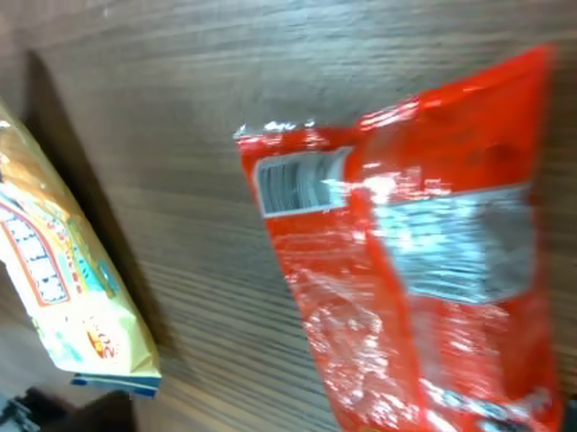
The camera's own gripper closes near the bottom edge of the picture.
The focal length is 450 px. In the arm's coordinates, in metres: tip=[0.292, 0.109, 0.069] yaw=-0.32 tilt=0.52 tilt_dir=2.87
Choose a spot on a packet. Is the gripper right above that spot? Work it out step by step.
Packet: at (394, 195)
Spot straight below the gripper: (431, 304)
Gap right in the image ~ -0.014 m
Gap up in the image ~ 0.031 m
Image right, in the arm's axes = (cos(yaw), sin(yaw)) = (cos(-0.32), sin(-0.32)) = (0.949, -0.315)
Image up, in the arm's axes = (-sin(yaw), cos(yaw)) = (0.315, 0.949)
Move = gap right * image right + gap up * image up = -0.014 * (0.949, -0.315) + 0.031 * (0.315, 0.949) = (-0.004, 0.034) m
Goal = tip + move = (0.292, 0.109) + (-0.004, 0.034) = (0.288, 0.143) m
Length of the move = sqrt((-0.004)**2 + 0.034**2) = 0.034 m
Lined up (within 0.02 m)? 0.034 >= 0.02, so no
